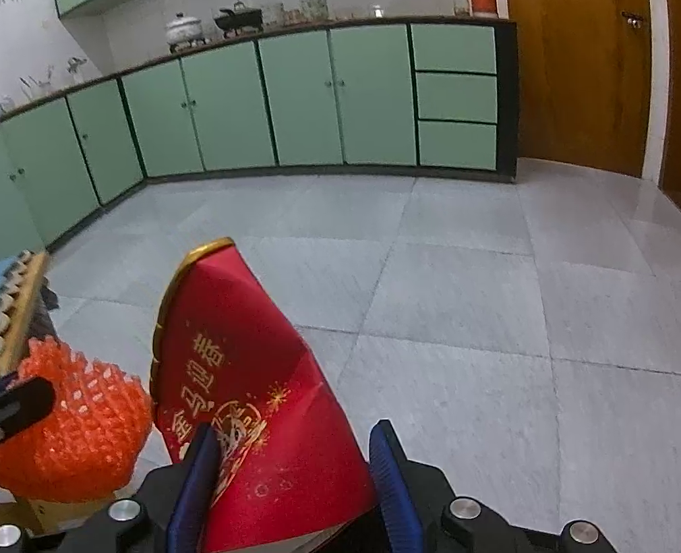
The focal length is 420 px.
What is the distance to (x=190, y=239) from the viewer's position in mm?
1608

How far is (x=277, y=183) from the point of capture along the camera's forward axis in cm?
204.5

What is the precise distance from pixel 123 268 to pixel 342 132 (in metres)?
1.190

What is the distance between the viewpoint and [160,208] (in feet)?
6.513

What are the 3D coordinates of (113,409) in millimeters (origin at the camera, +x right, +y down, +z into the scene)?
(-87, 50, 137)

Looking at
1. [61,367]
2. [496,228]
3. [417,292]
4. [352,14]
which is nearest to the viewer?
[61,367]

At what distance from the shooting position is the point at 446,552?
0.206 feet

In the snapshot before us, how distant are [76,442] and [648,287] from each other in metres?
1.512

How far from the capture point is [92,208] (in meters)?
1.979

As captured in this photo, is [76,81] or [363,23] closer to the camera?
[363,23]

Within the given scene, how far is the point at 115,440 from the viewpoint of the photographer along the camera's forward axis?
0.125 meters

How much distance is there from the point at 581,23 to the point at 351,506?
2.644 metres

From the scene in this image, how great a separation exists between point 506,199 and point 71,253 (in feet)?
6.642

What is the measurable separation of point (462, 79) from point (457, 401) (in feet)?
4.713

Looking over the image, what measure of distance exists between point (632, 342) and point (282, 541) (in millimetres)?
1170

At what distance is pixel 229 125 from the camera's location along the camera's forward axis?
206.4 cm

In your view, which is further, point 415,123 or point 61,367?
point 415,123

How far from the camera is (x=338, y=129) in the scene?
6.365ft

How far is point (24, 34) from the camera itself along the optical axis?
1716mm

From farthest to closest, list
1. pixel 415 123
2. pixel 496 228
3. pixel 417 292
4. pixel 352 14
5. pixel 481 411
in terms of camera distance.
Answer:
pixel 352 14 → pixel 415 123 → pixel 496 228 → pixel 417 292 → pixel 481 411

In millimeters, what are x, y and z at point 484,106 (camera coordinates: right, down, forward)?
(658, -771, 1684)

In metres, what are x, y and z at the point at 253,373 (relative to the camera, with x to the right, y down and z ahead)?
(-0.021, 0.024, 0.098)

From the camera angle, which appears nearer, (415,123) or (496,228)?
(496,228)
